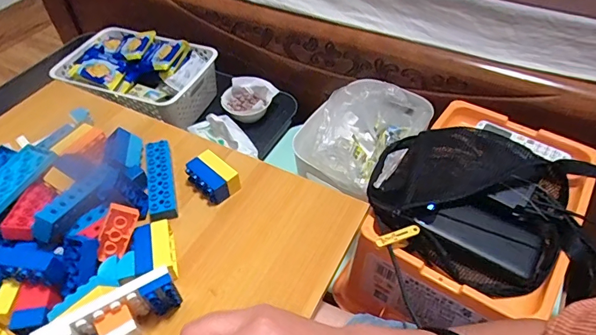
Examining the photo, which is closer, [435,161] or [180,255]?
[180,255]

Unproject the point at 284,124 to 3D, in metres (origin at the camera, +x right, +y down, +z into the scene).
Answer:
(-0.032, -0.102, 0.999)

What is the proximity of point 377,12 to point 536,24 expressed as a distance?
0.289 metres

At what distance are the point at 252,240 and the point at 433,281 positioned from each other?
0.227m

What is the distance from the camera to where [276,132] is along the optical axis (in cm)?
100.3

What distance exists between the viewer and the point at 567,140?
2.174 ft

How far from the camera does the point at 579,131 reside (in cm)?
76.8

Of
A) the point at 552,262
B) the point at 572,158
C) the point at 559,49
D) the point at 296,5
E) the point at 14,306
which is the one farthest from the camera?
the point at 296,5

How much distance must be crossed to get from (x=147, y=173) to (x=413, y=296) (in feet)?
1.268

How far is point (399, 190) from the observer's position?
0.570m

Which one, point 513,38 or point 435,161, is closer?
point 435,161

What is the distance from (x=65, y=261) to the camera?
460mm

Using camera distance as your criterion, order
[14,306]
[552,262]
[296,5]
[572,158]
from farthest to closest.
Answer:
[296,5] → [572,158] → [552,262] → [14,306]

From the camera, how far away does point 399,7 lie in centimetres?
82.8

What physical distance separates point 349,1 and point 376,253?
1.803ft

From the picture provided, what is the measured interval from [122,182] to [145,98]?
0.382 m

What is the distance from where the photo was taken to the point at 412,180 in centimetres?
57.7

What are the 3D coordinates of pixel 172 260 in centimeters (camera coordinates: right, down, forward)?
(-14.4, 10.7, 48.5)

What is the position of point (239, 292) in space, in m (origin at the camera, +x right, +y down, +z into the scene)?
(-0.066, 0.141, 0.475)

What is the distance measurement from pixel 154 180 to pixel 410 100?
18.81 inches

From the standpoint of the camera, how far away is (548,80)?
76.6 cm

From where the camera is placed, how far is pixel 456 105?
739mm

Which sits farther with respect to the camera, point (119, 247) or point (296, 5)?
point (296, 5)
